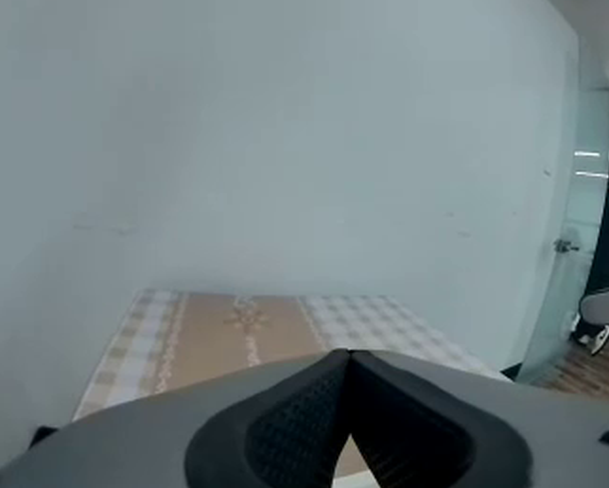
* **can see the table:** Yes
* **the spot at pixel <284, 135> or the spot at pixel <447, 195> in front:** The spot at pixel <284, 135>
